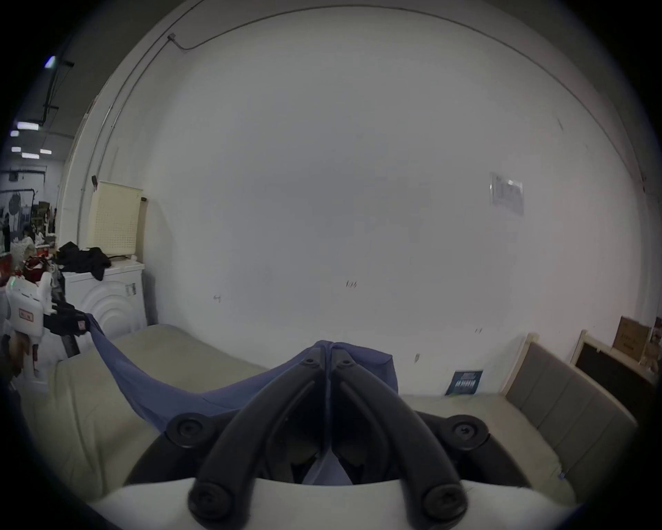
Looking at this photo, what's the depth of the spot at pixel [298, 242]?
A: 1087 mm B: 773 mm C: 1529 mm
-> B: 773 mm
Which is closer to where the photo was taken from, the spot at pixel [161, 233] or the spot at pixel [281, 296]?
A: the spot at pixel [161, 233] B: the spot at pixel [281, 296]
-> B: the spot at pixel [281, 296]
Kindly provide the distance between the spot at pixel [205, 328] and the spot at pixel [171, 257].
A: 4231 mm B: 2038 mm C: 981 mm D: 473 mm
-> D: 473 mm
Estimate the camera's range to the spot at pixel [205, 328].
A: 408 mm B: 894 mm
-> B: 894 mm
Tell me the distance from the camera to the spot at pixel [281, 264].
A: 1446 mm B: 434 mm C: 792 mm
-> C: 792 mm
